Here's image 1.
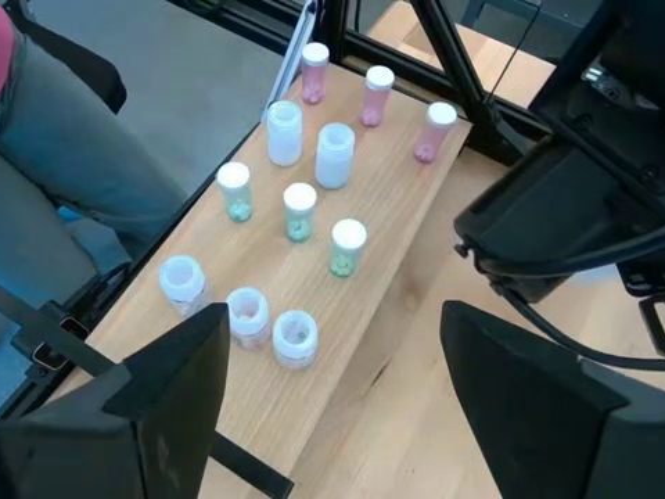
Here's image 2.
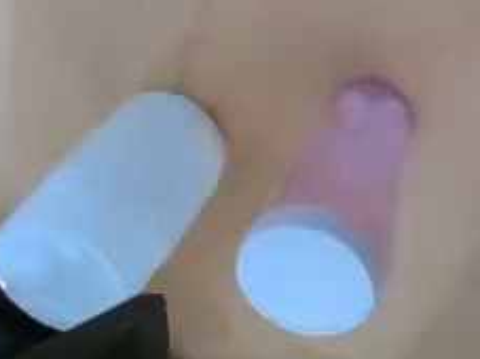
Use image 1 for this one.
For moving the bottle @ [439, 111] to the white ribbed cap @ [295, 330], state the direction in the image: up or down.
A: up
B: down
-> B
